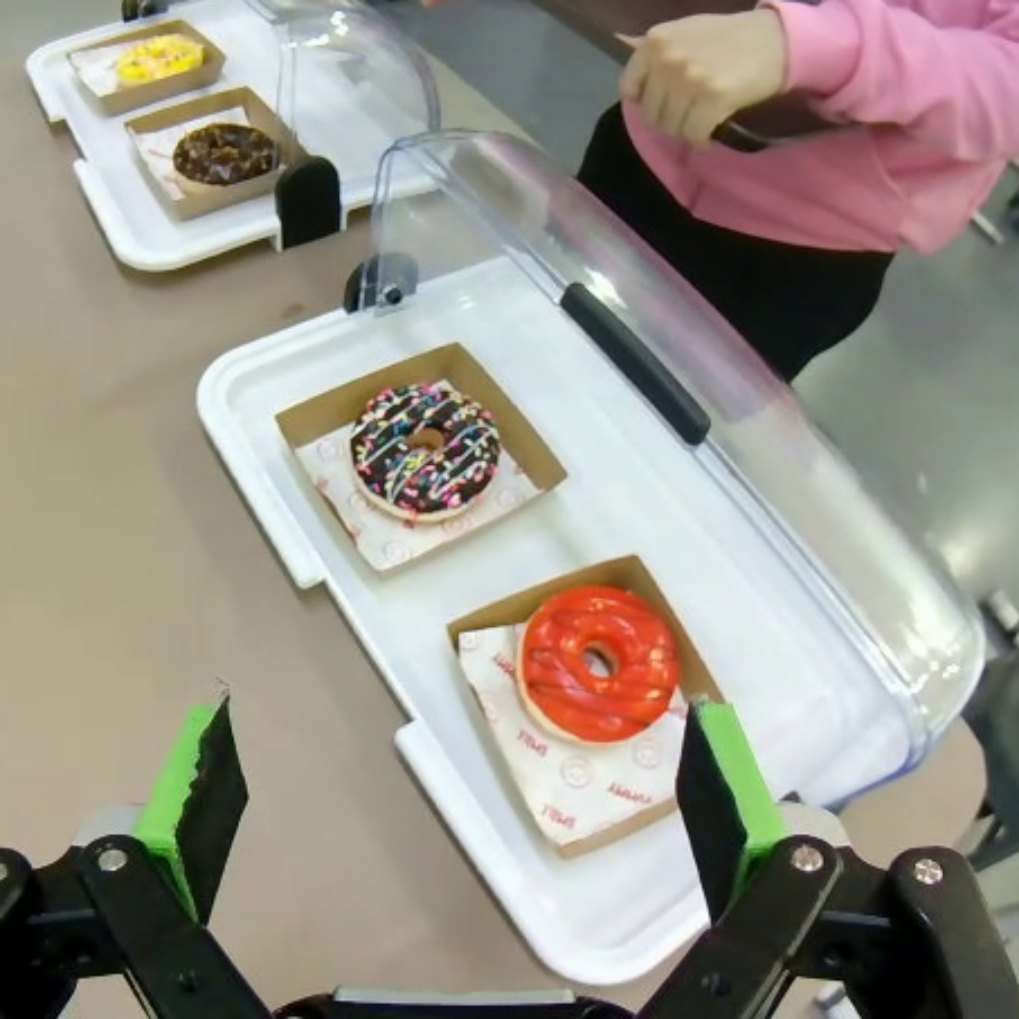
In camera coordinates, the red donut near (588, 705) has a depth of 426 millimeters.
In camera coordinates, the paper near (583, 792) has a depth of 424 millimeters.
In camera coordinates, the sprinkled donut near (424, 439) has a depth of 501 millimeters.
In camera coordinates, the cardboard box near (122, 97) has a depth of 699 millimeters.
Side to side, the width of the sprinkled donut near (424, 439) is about 91 millimeters.
